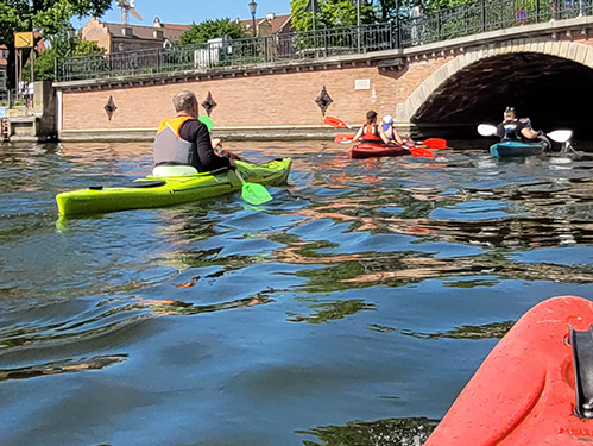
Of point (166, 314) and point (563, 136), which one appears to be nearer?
point (166, 314)

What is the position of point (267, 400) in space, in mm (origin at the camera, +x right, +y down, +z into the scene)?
(-96, 636, 2968)

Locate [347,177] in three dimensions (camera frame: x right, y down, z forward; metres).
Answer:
(0.77, -0.68, 11.63)

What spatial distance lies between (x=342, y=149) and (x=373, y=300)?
48.0 ft

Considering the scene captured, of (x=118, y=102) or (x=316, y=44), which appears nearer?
(x=316, y=44)

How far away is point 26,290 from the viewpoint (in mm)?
4928

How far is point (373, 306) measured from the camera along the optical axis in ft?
13.8

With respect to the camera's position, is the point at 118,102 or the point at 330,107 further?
the point at 118,102

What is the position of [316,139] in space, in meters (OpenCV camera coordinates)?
(0.64, -2.58, 24.09)

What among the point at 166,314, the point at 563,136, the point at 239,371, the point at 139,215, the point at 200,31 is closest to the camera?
the point at 239,371

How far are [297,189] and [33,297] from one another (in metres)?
5.85

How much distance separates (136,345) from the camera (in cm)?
370

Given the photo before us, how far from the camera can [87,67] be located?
109ft

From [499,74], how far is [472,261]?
16.8m

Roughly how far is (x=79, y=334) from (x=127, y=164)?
42.8 feet

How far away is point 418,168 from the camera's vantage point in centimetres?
1296

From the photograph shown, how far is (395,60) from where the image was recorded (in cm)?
2277

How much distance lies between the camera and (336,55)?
82.0 ft

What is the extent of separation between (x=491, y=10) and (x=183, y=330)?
17.6 m

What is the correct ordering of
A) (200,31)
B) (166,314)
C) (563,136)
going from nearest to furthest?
(166,314) → (563,136) → (200,31)

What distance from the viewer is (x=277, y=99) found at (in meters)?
26.1

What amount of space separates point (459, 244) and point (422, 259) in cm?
64

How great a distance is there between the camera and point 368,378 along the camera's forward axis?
3.13 m
